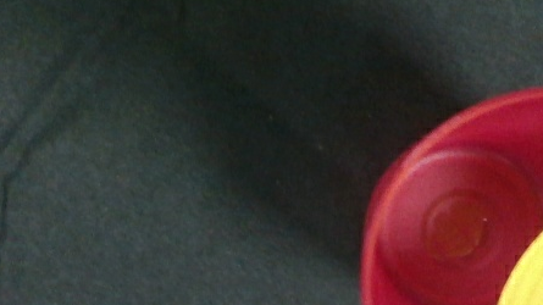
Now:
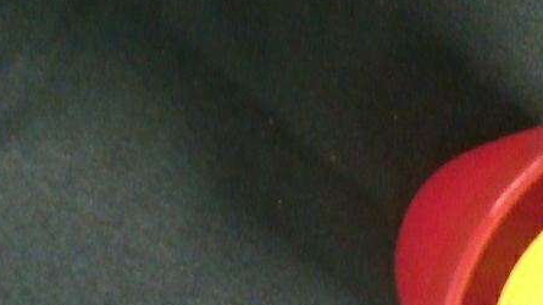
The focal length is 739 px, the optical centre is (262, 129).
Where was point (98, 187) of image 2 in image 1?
[134, 168]
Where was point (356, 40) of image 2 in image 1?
[339, 55]
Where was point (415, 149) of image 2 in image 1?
[384, 141]
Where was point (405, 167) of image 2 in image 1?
[376, 155]
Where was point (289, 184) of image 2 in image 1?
[285, 168]
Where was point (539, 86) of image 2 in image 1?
[482, 92]
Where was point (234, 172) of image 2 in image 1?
[242, 158]
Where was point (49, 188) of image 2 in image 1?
[95, 169]
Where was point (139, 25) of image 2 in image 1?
[168, 40]
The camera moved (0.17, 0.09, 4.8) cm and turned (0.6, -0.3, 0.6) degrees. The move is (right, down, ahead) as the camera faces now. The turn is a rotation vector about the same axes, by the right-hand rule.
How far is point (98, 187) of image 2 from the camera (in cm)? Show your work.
Match in image 1: (134, 168)
Lens distortion: small
Without the rotation = (134, 168) rotated by (-0.6, 0.3, -0.6) degrees = (138, 177)
Parallax in x = 138 - 98 = 40 px
Pixels from centre = 138 - 262 = -124 px
Depth = (focal length × move right - pixels from centre × move ahead) / parallax = (739 × 0.17 - (-124) × 4.8) / 40 = (125.63 - (-595.2)) / 40 = 720.83 / 40 = 18.0 cm
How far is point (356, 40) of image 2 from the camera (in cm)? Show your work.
Match in image 1: (339, 55)
Lens distortion: small
Without the rotation = (339, 55) rotated by (-0.6, 0.3, -0.6) degrees = (342, 62)
Parallax in y = 62 - 40 = 22 px
Pixels from centre = 62 - 129 = -67 px
Depth = (focal length × move down - pixels from centre × move ahead) / parallax = (739 × 0.09 - (-67) × 4.8) / 22 = (66.51 - (-321.6)) / 22 = 388.11 / 22 = 17.6 cm
